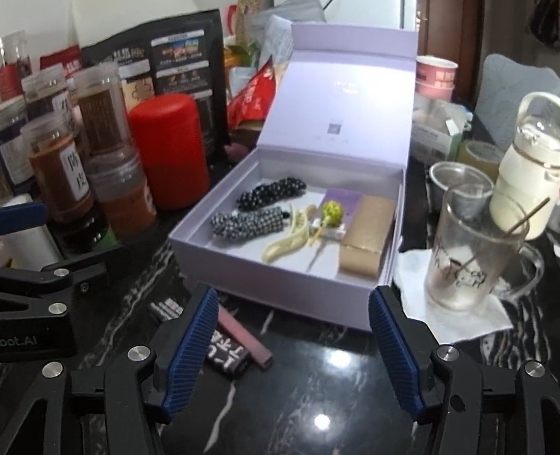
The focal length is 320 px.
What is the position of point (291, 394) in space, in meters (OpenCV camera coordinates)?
(0.008, 0.139, 0.234)

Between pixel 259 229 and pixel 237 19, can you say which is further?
pixel 237 19

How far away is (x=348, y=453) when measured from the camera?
0.189 m

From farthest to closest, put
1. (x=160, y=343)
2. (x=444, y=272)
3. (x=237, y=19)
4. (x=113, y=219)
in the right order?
(x=237, y=19), (x=113, y=219), (x=444, y=272), (x=160, y=343)

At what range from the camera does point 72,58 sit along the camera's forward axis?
0.377m

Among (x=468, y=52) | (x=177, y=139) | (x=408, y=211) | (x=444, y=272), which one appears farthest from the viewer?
(x=468, y=52)

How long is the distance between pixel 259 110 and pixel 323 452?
47.3cm

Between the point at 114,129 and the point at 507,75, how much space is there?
3.027 ft

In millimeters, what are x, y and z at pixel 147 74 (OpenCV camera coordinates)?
(-211, -236, 422)

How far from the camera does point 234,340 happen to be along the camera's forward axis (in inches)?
10.73

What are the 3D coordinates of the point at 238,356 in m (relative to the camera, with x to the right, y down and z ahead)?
(-0.035, 0.108, 0.246)

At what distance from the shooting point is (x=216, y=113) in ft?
1.611

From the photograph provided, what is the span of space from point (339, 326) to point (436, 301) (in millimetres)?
103

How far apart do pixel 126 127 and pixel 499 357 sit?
47.7cm

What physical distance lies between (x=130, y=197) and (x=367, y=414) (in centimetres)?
34.3

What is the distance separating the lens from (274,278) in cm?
28.0

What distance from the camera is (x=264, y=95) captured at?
496 mm

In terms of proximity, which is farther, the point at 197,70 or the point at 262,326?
the point at 197,70

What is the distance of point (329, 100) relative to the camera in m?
0.453

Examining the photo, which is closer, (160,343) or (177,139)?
(160,343)

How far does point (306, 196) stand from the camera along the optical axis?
446 mm

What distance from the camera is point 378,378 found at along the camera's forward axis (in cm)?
23.7

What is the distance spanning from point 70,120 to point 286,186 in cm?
30.3
